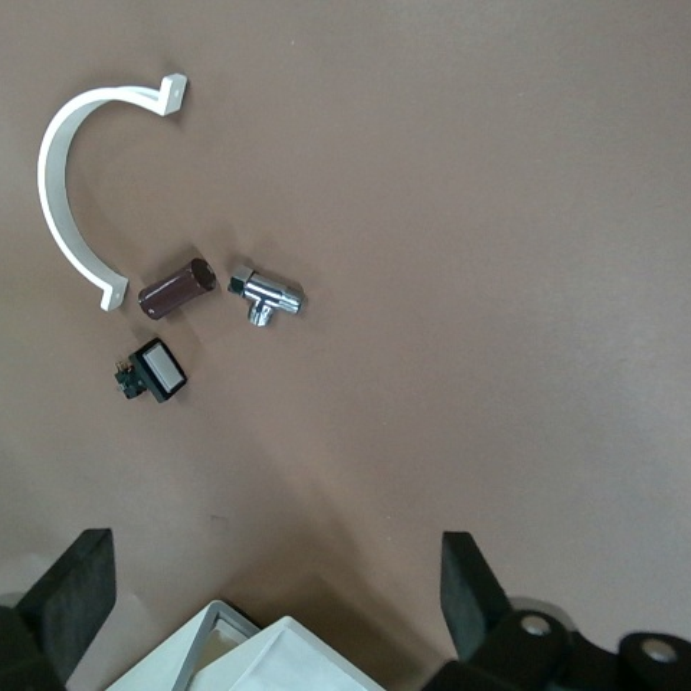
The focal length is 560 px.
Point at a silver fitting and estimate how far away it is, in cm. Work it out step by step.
Position in the image: (271, 295)
Endpoints: (252, 322), (271, 280)
Size in pixels = √((271 − 252)² + (322 − 280)²) = 46 px
True size ≈ 3.8 cm
Distance = focal length × true size / size in pixels = 560 × 3.8 / 46 = 46.3 cm
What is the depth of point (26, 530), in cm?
66.6
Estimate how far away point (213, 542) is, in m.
0.593
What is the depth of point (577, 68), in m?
0.341
